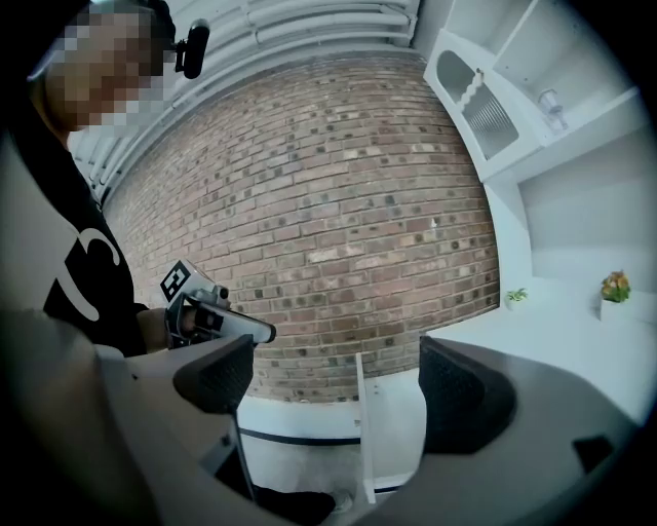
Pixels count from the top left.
What distance separates the spot at pixel column 240, row 294 from the camera in mm? Just the number.
659
Guess how far the spot at pixel column 303, row 260 is from the lens. Report lengths in mm. Just the number.
625
Distance from the spot at pixel column 268, row 402 to the spot at pixel column 457, row 290 in mm? Just the number.
1117
If you measured straight from the spot at pixel column 314, row 383 to the spot at pixel column 288, row 191 with a ruler, what would you get in mm? Just the number.
895
Where along the depth axis is the spot at pixel column 268, row 402, counting from the camera in mm? Just the number.
656
How much distance separates the camera from the spot at pixel column 280, row 189 in mm? Just the number.
628
Report the point-to-point distance between the spot at pixel column 303, row 260 and the spot at pixel column 280, row 189. Report lengths in mm. Just the number.
329
Report the depth value at the spot at pixel column 288, row 191. Report lengths in mm. Just the number.
624
